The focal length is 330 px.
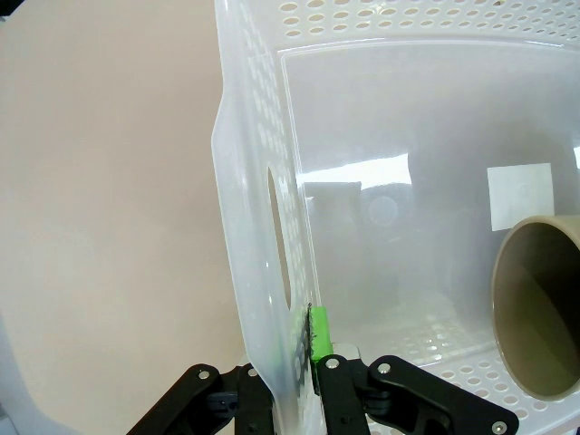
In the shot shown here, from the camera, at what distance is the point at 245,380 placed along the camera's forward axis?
0.310ft

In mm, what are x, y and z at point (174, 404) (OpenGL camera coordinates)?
(-33, -53, -81)

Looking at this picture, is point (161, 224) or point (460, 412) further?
point (161, 224)

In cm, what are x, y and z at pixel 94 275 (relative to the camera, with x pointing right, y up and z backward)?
(-17.1, -4.7, -25.2)

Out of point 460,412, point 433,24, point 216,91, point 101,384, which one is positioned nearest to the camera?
point 460,412

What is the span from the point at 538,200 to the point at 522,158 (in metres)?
0.031

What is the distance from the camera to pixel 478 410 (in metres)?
0.067

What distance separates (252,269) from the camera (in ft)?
0.313

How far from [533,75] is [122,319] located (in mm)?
365

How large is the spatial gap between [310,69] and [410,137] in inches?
2.75

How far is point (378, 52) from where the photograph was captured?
0.171 metres

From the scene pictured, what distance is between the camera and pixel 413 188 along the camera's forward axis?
0.584ft

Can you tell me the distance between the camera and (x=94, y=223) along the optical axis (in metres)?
0.247

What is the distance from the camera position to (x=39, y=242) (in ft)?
0.883

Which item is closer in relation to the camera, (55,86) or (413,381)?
(413,381)

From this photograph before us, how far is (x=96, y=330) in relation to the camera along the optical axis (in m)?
0.259

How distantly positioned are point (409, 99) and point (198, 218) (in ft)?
0.519

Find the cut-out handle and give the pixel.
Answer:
(279,236)
